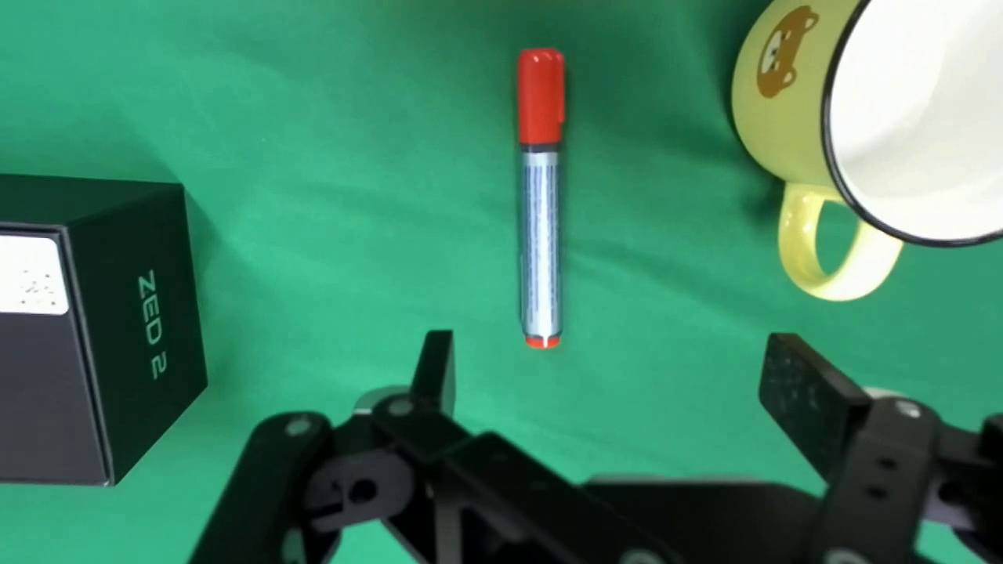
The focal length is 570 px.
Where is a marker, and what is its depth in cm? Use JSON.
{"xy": [541, 61], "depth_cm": 22.4}
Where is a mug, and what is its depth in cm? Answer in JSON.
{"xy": [868, 81], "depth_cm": 23.7}
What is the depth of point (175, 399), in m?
0.254
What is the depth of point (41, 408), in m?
0.202
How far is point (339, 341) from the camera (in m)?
0.279
